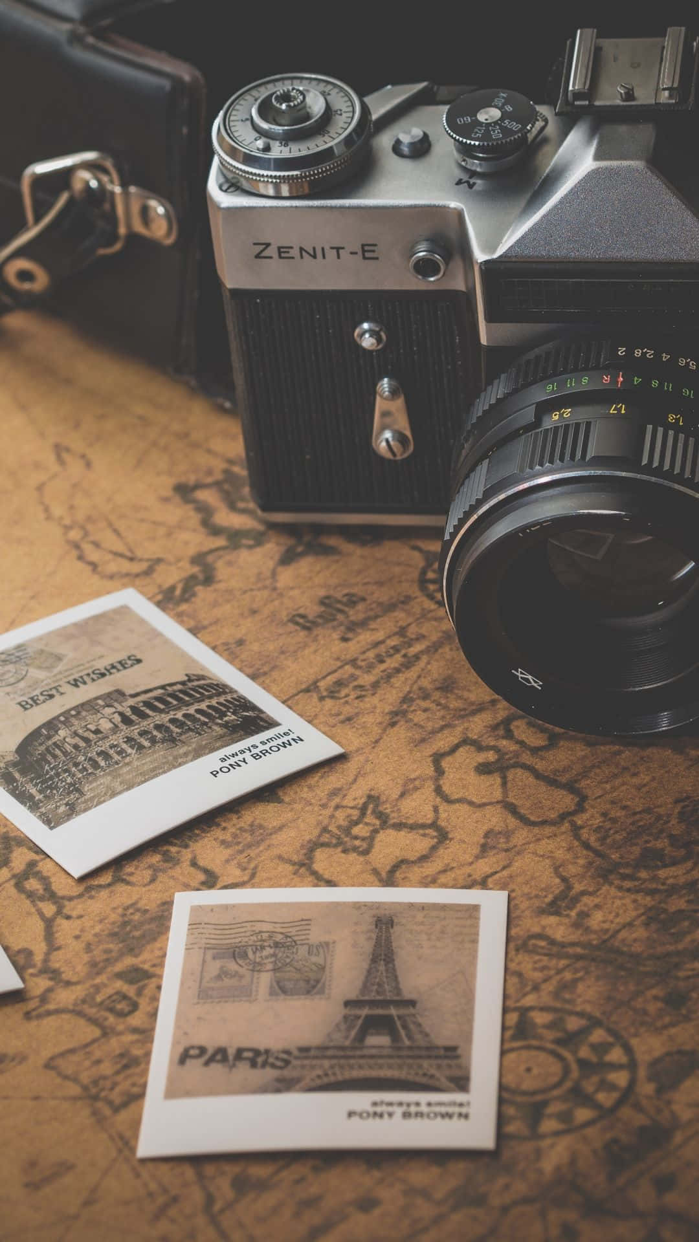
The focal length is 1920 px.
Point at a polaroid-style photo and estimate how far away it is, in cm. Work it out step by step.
Location: (327, 1023)
Edges: (153, 1050), (501, 993)
Apparent size = √((501 − 153)² + (1050 − 993)²) = 353 px
True size ≈ 5.8 cm
Distance from the camera = focal length × true size / apparent size = 1920 × 5.8 / 353 = 31.5 cm
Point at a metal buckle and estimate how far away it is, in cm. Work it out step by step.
Location: (112, 194)
Edges: (29, 165), (177, 230)
Apparent size = √((177 − 29)² + (230 − 165)²) = 162 px
True size ≈ 3.4 cm
Distance from the camera = focal length × true size / apparent size = 1920 × 3.4 / 162 = 40.3 cm
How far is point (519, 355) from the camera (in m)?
0.349
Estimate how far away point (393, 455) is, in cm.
37.7
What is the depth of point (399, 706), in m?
0.365
